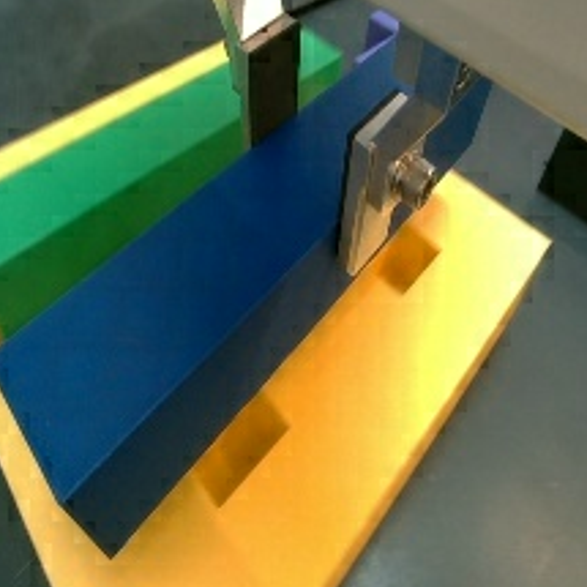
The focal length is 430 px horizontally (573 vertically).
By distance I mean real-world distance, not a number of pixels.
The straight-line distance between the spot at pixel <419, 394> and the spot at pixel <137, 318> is 10.8 centimeters.
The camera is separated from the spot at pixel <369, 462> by 15.0 centimeters.
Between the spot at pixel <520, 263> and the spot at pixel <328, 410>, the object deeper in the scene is the spot at pixel <520, 263>.
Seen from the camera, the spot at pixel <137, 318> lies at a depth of 10.5 centimeters.
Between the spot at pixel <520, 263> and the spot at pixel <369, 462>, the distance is 11.2 centimeters.
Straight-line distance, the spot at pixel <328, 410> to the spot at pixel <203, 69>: 19.7 centimeters.
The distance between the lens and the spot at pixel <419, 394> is 16.5 centimeters.
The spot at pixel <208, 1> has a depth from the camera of 38.6 centimeters.
